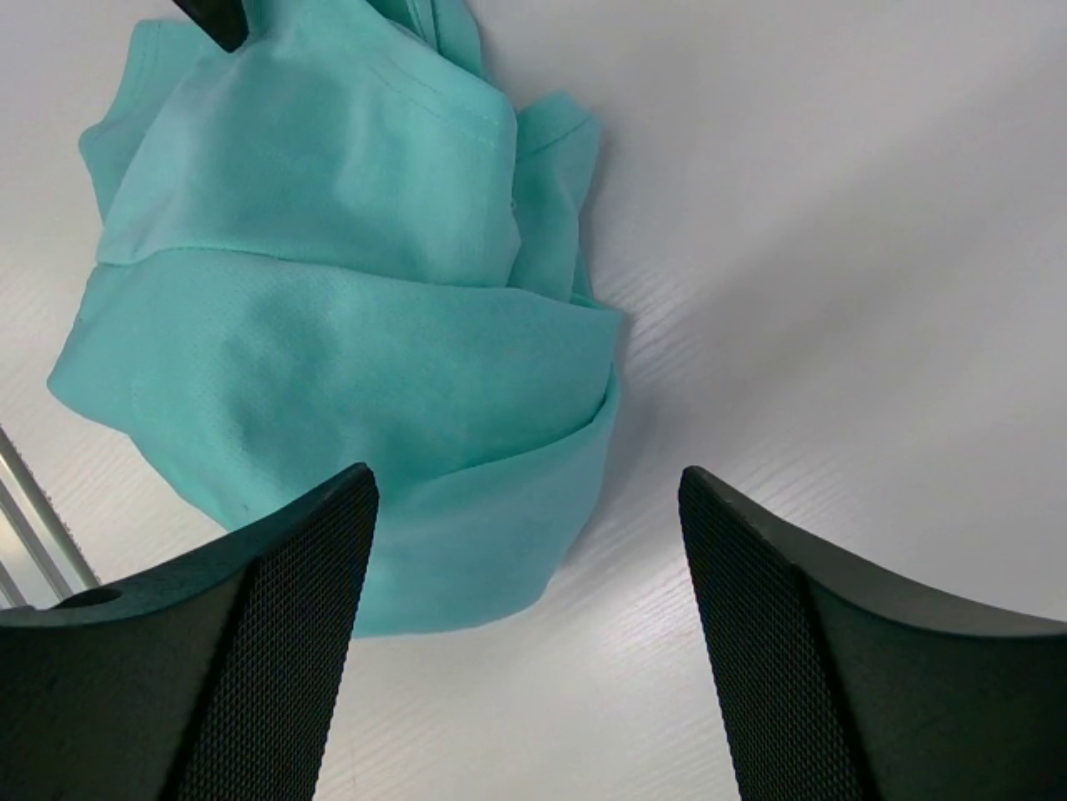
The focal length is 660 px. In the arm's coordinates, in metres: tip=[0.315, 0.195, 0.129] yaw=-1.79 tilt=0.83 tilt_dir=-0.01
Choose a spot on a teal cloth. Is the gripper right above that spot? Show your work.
Teal cloth: pixel (339, 279)
Going straight down, the gripper lands at: (569, 444)
Error right in the picture ~ -0.058 m
Error up in the picture ~ 0.050 m
Picture right, in the arm's axes = (cos(yaw), sin(yaw)) = (cos(-1.79), sin(-1.79)) = (-0.217, -0.976)
Picture up, in the arm's axes = (-sin(yaw), cos(yaw)) = (0.976, -0.217)
Move = error right * picture right + error up * picture up = -0.058 * (-0.217, -0.976) + 0.050 * (0.976, -0.217) = (0.061, 0.046) m
Goal = tip + move = (0.315, 0.195) + (0.061, 0.046) = (0.376, 0.241) m
Length of the move = sqrt(0.061**2 + 0.046**2) = 0.076 m
Lined up (within 0.02 m)? 0.076 >= 0.02, so no
